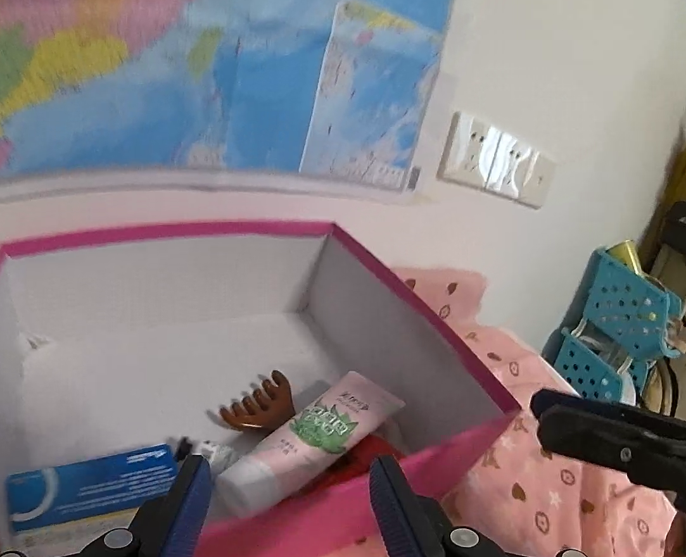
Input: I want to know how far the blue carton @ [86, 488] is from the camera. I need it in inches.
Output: roughly 6.0 in
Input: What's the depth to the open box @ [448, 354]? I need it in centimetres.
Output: roughly 25.6 cm
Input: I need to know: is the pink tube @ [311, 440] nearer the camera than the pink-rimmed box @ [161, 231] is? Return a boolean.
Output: true
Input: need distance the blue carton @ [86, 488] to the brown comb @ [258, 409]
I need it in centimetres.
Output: roughly 13.4 cm
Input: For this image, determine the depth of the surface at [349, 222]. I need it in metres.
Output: roughly 0.414 m
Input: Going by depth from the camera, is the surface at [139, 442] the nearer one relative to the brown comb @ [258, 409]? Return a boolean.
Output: true
